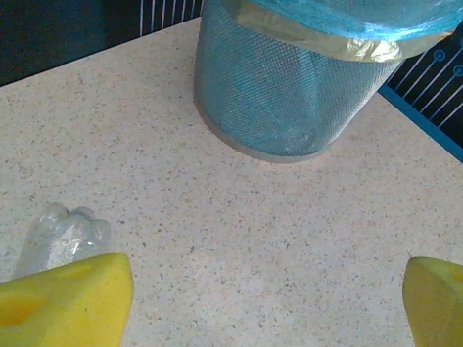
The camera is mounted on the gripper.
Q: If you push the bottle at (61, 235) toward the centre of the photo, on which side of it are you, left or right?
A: left
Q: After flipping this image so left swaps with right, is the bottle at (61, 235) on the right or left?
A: right
